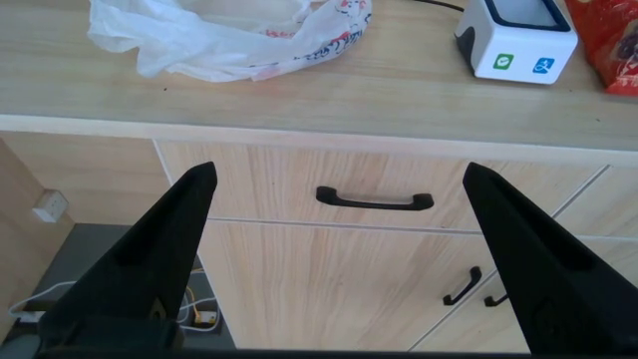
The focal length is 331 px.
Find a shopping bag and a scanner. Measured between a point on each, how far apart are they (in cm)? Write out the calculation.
Shopping bag: at (239, 36), depth ≈ 28.1 cm
Scanner: at (517, 40), depth ≈ 35.1 cm
Gap across the image ≈ 28.2 cm
Depth gap = 35.1 - 28.1 = 7.0 cm
Total distance = √(gap across the image² + depth gap²) = √(28.2² + 7.0²) = 29.1 cm
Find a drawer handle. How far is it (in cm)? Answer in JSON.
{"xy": [375, 205], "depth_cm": 35.4}
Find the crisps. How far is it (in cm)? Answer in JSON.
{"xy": [613, 40], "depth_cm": 39.4}
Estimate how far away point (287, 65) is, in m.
0.33
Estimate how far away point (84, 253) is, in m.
1.20
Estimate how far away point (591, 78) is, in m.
0.40
